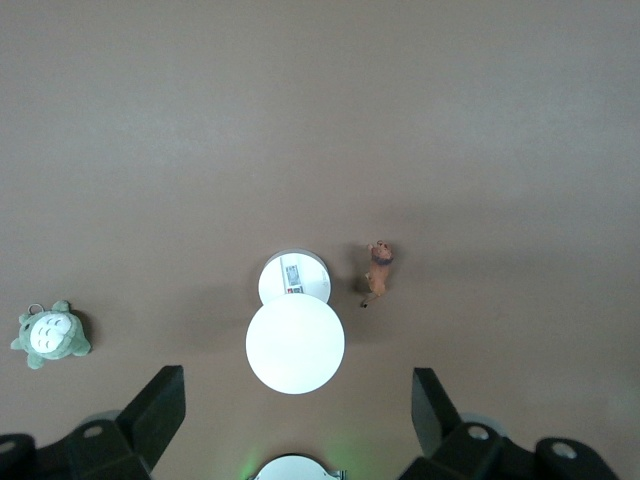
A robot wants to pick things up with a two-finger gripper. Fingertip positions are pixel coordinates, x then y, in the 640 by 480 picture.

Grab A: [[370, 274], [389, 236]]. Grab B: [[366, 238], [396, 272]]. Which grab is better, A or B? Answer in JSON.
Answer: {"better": "B", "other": "slips"}

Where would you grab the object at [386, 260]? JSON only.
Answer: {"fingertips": [[362, 266], [393, 268]]}

